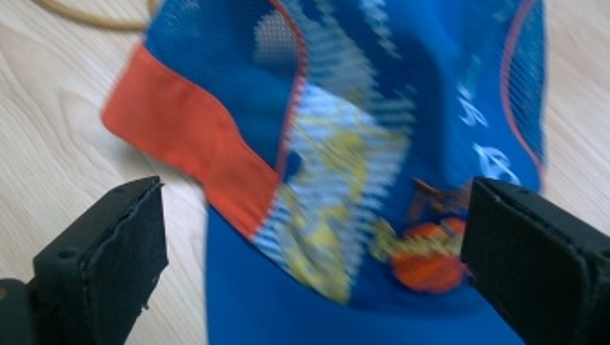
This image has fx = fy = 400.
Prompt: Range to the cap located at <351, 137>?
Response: ~13.2 centimetres

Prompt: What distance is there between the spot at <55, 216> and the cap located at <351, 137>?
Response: ~13.1 centimetres

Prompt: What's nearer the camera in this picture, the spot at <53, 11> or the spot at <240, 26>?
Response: The spot at <240, 26>

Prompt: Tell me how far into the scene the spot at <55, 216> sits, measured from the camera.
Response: ~16.4 centimetres

